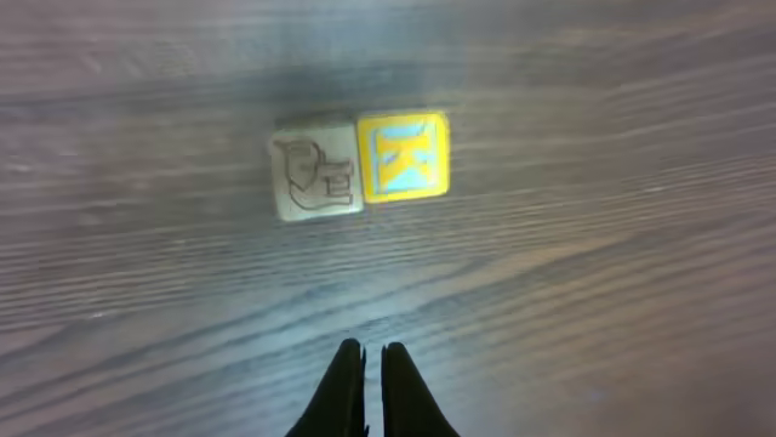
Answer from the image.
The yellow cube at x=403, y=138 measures 3.1 cm across.
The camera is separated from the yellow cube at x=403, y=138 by 13.5 cm.
